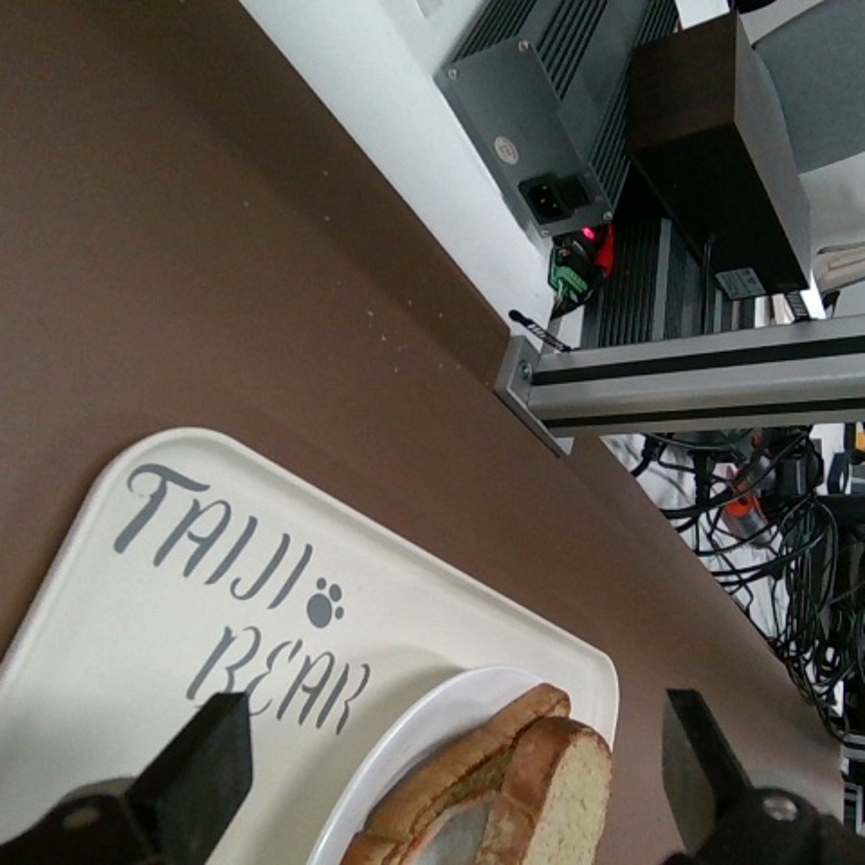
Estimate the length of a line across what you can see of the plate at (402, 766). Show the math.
Real size ≈ 10.4 cm
Edges: (321, 831), (506, 667)
Size in pixels = √((506 − 321)² + (831 − 667)²) = 247 px
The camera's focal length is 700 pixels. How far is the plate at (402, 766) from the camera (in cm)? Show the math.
Distance from the camera = focal length × real size / size in pixels = 700 × 10.4 / 247 = 29.5 cm
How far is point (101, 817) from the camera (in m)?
0.10
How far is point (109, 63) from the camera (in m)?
0.23
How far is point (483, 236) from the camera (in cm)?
40.5
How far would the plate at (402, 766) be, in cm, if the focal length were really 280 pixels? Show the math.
Distance from the camera = focal length × real size / size in pixels = 280 × 10.4 / 247 = 11.8 cm
